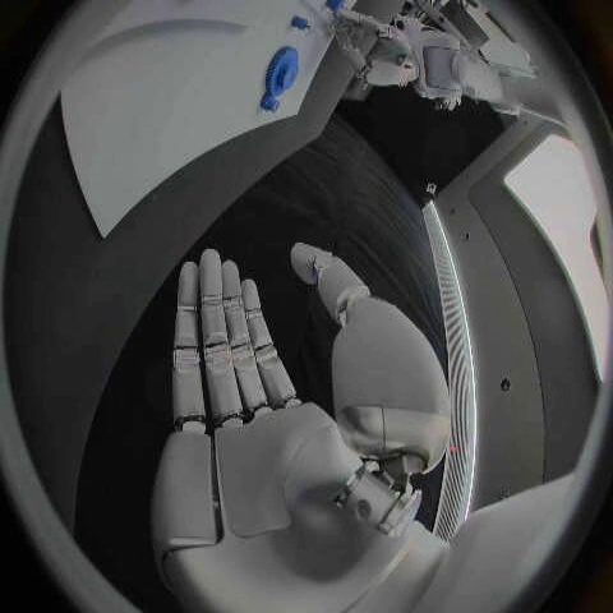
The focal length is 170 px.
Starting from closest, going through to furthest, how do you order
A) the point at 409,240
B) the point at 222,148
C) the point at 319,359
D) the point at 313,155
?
the point at 222,148 < the point at 319,359 < the point at 313,155 < the point at 409,240

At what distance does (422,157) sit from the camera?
2.01 meters

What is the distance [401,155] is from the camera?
212.6cm

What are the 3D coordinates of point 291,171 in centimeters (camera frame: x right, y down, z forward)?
(-6.0, -65.1, 92.1)

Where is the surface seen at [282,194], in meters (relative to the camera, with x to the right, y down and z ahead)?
(-0.096, -0.455, 0.806)

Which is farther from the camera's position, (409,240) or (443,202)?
(443,202)

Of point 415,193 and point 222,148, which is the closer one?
point 222,148

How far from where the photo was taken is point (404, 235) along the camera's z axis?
4.819ft

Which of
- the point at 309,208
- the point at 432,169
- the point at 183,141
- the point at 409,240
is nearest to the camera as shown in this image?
the point at 183,141

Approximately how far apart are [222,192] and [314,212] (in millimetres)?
704

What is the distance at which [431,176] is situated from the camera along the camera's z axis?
2123 mm

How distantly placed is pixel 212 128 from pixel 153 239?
0.389 feet

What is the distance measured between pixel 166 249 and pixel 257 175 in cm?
25.5

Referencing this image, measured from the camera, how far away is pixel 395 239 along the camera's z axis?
1308mm

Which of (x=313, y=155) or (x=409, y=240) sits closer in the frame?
(x=313, y=155)

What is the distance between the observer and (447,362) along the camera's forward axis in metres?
1.17

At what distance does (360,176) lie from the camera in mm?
1435

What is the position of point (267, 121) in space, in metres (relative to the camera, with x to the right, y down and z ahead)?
(-0.057, -0.244, 0.219)

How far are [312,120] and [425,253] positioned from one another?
1.95 m

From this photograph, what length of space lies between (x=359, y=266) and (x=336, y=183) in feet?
1.97

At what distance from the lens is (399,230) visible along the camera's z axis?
1440 mm

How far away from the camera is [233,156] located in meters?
0.21

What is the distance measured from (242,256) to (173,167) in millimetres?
465
